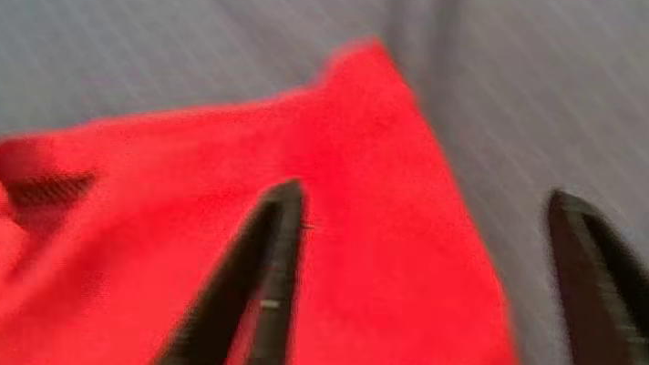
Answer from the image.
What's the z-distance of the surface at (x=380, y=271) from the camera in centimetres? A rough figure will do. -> 16
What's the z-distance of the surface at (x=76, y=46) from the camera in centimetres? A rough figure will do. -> 21
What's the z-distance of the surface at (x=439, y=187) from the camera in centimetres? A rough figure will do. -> 16
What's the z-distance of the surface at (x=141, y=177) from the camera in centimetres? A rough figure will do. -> 18
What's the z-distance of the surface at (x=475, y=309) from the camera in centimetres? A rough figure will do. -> 15
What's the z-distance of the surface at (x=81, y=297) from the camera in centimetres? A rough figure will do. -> 18
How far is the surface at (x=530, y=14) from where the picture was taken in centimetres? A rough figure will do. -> 16
